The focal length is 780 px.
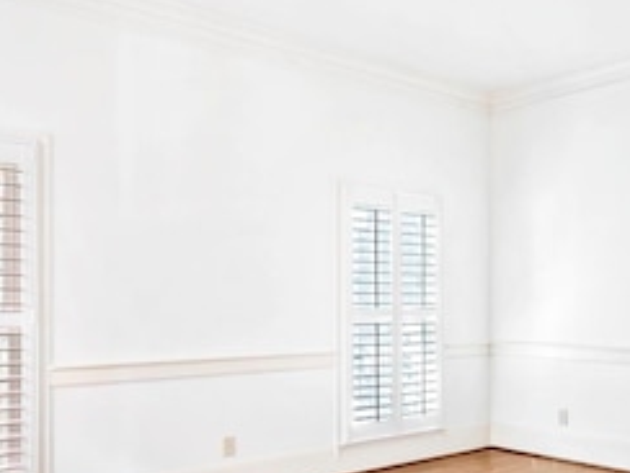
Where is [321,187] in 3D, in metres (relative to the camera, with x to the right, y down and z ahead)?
(0.08, -0.31, 5.36)

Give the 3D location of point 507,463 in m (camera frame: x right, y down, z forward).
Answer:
(1.42, 1.68, 5.47)

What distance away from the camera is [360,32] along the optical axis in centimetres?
509

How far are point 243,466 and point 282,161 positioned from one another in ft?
6.41

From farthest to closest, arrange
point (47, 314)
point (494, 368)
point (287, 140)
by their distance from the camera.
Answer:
point (494, 368), point (287, 140), point (47, 314)

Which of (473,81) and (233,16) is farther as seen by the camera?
(473,81)

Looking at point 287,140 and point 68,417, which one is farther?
point 287,140

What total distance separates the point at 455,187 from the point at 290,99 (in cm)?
156

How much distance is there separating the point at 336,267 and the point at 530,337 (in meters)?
1.70

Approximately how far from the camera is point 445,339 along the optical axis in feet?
19.4

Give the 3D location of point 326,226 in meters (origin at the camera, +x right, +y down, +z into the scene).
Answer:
(0.11, -0.06, 5.36)

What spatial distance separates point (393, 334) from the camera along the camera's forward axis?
5585 millimetres

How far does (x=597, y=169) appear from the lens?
5442mm

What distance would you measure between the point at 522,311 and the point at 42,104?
3610mm

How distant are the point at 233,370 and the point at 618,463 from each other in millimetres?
2722

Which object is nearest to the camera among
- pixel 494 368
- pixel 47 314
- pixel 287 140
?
pixel 47 314

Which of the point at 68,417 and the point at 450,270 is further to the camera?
the point at 450,270

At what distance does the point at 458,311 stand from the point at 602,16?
8.09 ft

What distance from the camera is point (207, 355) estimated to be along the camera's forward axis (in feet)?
15.8

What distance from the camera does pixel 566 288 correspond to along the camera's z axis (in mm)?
5611

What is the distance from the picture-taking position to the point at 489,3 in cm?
450

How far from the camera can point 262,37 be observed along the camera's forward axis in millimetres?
5135

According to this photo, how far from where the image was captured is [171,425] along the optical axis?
4.65m
